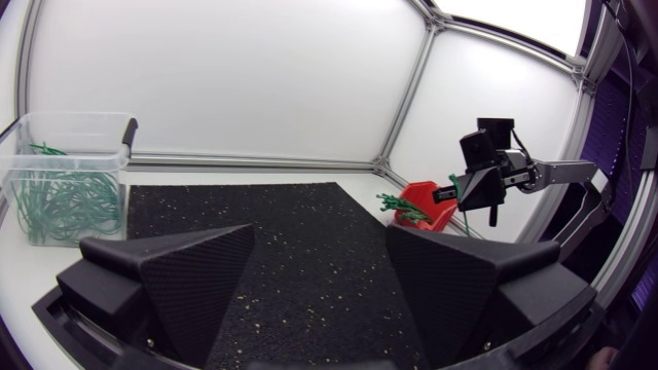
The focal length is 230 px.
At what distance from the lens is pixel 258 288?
1.023 feet

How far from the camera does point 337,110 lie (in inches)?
31.33

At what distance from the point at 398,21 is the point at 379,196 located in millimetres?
670

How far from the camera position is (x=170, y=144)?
52.1 centimetres

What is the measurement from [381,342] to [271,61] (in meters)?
0.672

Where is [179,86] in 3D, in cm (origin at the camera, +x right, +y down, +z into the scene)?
(-33.8, -19.5, 46.7)

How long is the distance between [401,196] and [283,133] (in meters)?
0.408

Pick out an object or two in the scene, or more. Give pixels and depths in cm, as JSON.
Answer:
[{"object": "red box", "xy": [427, 201], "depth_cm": 76.9}]

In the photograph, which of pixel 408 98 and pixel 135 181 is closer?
pixel 135 181

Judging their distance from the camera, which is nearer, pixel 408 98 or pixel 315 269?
pixel 315 269

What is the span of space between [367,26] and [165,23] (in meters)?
0.620

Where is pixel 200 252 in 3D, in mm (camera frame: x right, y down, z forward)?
(-39, 28, 66)

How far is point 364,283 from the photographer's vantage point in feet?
1.290

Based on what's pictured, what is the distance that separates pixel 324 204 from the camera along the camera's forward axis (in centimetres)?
61.7

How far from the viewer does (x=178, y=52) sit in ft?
1.387

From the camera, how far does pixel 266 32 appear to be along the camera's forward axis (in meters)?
0.522

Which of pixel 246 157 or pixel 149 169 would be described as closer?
pixel 149 169

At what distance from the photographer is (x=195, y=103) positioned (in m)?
0.514
